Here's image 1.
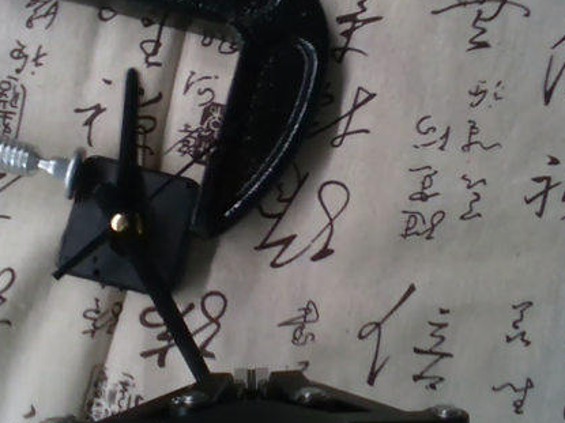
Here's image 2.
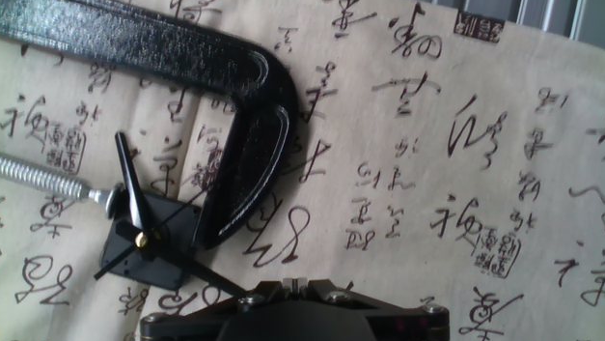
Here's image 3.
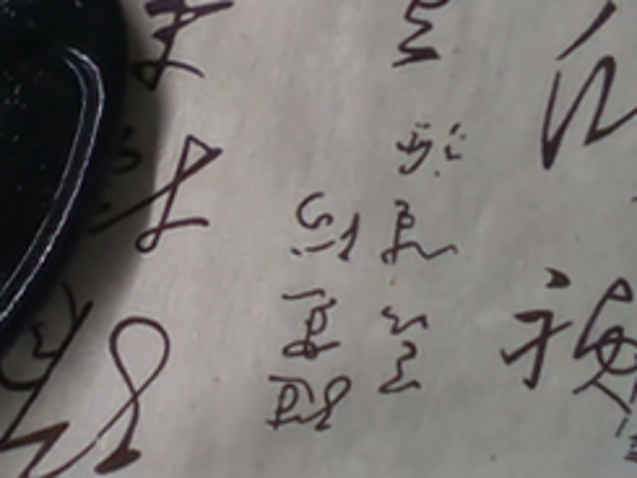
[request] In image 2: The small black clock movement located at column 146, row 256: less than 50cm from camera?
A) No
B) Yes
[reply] B
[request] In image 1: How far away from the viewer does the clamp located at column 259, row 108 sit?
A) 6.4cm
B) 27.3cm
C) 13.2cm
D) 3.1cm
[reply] B
